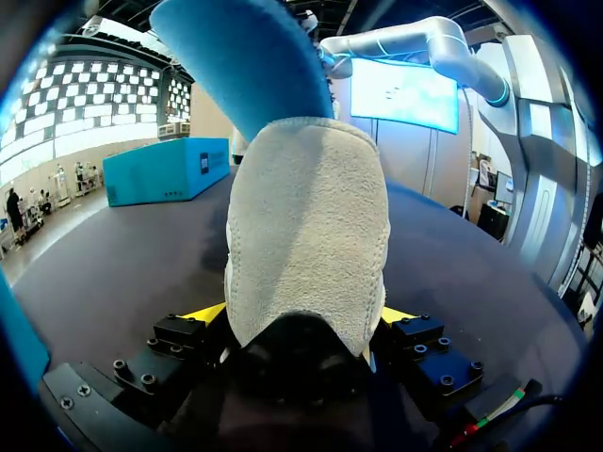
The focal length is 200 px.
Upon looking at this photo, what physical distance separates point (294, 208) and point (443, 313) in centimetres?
16.0

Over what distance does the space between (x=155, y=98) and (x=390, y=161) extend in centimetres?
585.5

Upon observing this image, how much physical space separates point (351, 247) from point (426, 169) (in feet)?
8.694

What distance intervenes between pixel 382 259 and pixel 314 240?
3.1 centimetres

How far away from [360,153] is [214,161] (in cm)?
56.0

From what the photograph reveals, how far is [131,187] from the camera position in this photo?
1.169 feet

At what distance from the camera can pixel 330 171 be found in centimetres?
7.6

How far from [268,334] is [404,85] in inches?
80.35

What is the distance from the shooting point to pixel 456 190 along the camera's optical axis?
2136mm

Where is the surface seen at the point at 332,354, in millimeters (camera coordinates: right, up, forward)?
(11, -43, 59)

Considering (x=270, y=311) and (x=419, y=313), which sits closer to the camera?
(x=270, y=311)

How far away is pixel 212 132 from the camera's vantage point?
2173mm

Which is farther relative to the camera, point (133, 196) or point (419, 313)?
point (133, 196)

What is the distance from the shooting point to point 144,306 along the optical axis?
0.408ft

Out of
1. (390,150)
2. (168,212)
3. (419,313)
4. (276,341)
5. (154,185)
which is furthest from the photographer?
(390,150)

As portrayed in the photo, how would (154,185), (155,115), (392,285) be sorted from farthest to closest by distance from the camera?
(155,115)
(154,185)
(392,285)

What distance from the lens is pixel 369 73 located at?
1352 millimetres

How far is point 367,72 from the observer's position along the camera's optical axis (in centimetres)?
135.5

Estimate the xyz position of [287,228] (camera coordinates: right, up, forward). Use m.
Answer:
(-0.004, 0.001, 0.076)

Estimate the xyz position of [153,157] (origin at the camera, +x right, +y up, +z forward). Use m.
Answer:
(-0.328, 0.163, 0.335)

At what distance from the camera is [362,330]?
0.243ft

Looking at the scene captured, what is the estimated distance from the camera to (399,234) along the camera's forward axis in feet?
0.899

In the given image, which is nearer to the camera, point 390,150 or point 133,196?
point 133,196
